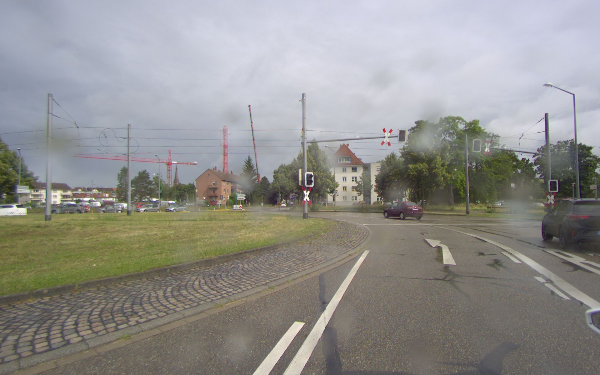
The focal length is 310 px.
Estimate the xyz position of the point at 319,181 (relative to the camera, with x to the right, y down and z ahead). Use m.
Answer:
(2.84, -1.30, 51.78)

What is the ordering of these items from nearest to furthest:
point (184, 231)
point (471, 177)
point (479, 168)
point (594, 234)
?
point (594, 234) < point (184, 231) < point (479, 168) < point (471, 177)

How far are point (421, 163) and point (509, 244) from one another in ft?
98.0

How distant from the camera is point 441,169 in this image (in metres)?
39.8

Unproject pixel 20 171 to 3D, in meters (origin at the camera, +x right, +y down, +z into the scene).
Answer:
(-53.18, -3.32, 58.01)

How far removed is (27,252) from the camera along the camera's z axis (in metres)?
6.98

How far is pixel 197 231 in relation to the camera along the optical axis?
36.7 feet

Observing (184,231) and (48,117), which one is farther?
(48,117)

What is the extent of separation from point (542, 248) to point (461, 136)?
37.2 metres

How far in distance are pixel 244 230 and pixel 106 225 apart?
6.36 metres

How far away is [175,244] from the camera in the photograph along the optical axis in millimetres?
8356

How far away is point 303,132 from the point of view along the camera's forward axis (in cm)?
2201

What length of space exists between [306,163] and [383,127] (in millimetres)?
29593

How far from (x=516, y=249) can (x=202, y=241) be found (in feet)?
29.3

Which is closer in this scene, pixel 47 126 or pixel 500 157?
pixel 47 126

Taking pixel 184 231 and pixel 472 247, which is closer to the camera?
pixel 472 247

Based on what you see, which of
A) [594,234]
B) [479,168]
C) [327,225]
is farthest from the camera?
[479,168]

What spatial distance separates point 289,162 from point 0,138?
54.7m

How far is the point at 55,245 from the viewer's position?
7.89 m

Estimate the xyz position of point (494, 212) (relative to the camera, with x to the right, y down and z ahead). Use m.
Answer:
(20.82, 2.38, 33.39)

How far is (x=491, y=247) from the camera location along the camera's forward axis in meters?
9.33

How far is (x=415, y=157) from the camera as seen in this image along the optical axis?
39693mm

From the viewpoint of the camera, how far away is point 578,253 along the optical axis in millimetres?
8513
